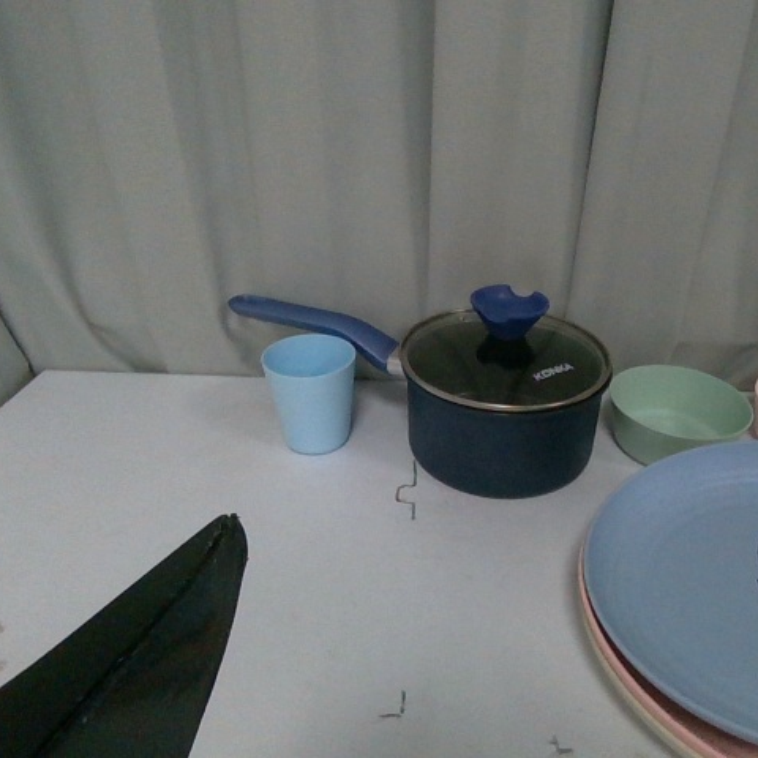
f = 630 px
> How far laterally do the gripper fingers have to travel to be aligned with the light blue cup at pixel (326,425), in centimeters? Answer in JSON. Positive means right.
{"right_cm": -9.7}
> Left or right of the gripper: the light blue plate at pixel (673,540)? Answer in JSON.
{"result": "right"}
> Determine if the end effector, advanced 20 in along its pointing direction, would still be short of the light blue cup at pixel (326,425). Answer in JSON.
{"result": false}
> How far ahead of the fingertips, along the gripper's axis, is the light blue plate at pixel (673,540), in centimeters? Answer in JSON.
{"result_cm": 25.1}
